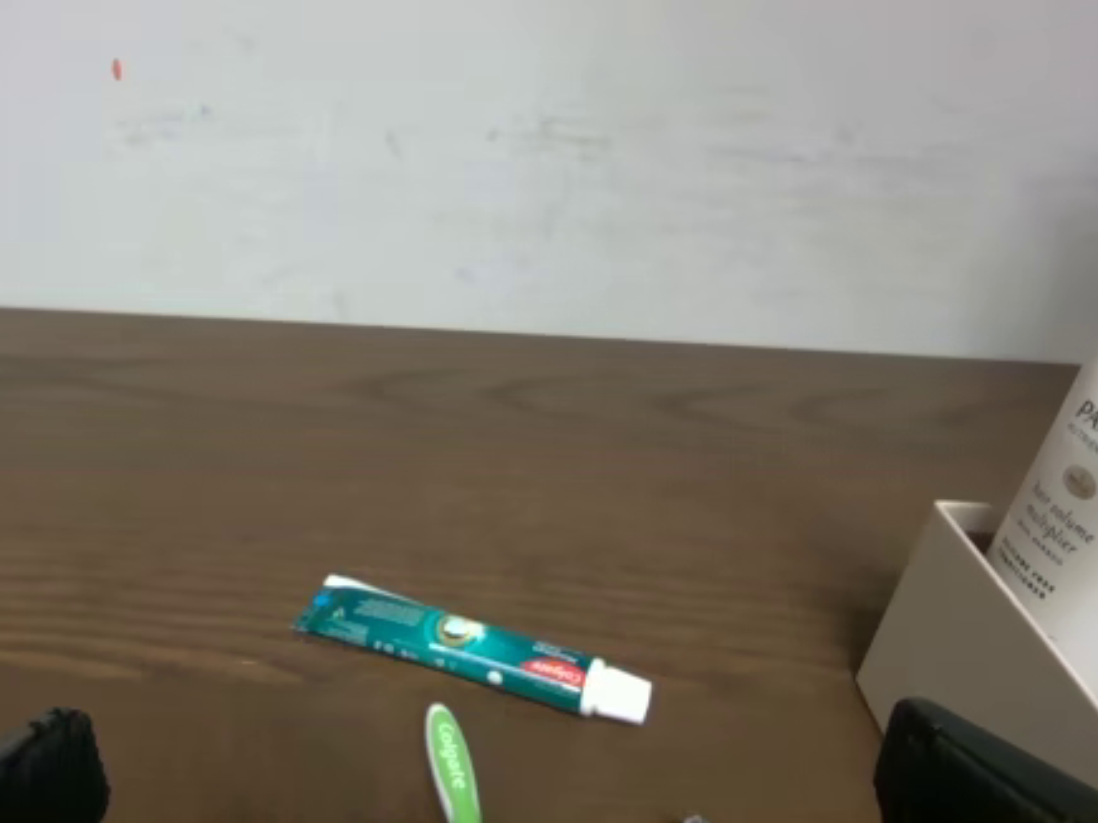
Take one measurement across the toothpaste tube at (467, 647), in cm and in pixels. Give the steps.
True size ≈ 14.0 cm
Edges: (313, 601), (646, 701)
Apparent size = sqrt((646 - 313)^2 + (701 - 601)^2) = 348 px
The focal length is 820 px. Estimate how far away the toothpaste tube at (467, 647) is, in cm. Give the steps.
Depth = focal length * true size / apparent size = 820 * 14.0 / 348 = 33.0 cm
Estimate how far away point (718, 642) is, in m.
0.354
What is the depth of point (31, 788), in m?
0.080
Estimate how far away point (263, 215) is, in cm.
56.9
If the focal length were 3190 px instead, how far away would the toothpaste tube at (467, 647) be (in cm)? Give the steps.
Depth = focal length * true size / apparent size = 3190 * 14.0 / 348 = 128.3 cm
